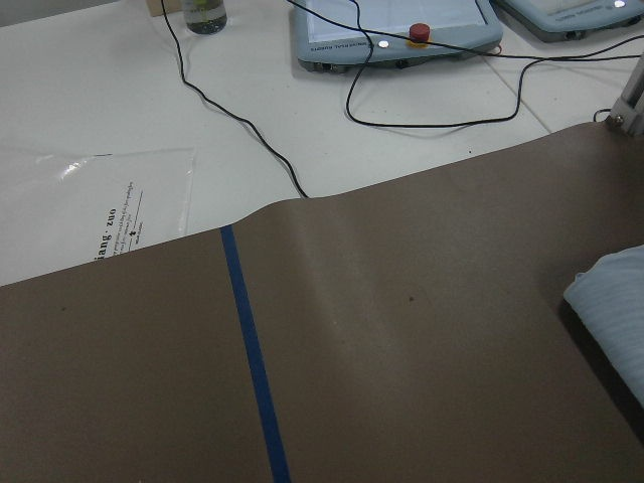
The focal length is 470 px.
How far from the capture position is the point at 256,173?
1.906 feet

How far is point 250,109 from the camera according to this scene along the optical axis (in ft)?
2.153

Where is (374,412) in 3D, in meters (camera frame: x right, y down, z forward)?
(0.033, 0.107, 0.298)

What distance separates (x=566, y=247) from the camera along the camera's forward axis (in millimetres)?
361

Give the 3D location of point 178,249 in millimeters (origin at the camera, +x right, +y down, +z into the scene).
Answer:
(-119, 4, 387)

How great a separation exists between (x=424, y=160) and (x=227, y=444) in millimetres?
406

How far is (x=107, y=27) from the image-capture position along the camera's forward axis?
2.676 feet

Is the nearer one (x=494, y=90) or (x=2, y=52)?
(x=494, y=90)

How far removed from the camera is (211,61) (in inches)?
28.79

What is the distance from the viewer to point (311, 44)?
26.76 inches

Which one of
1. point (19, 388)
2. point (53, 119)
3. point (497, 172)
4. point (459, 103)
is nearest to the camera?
point (19, 388)

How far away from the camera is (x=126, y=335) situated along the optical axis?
1.127 ft

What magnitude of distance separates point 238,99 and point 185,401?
1.565ft

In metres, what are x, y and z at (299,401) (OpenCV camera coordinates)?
(-0.015, 0.103, 0.306)

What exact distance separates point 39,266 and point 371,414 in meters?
0.414

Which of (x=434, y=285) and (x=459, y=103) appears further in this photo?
(x=459, y=103)

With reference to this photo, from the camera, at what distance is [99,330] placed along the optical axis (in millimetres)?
348

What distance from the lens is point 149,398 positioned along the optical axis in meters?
0.314

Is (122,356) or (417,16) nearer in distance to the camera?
(122,356)

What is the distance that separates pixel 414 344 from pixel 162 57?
2.115ft

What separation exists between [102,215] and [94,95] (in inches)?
10.02

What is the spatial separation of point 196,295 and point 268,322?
0.205ft

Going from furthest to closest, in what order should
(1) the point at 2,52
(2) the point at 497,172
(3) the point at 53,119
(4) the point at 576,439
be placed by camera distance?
(1) the point at 2,52 > (3) the point at 53,119 > (2) the point at 497,172 > (4) the point at 576,439
